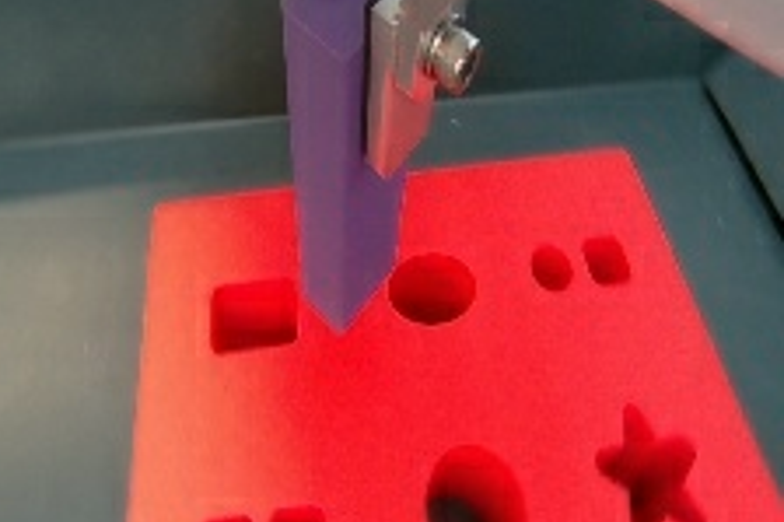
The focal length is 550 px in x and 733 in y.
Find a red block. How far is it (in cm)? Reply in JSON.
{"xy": [533, 443], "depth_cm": 20.1}
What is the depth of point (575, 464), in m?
0.197
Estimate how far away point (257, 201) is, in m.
0.254
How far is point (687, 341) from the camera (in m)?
0.218
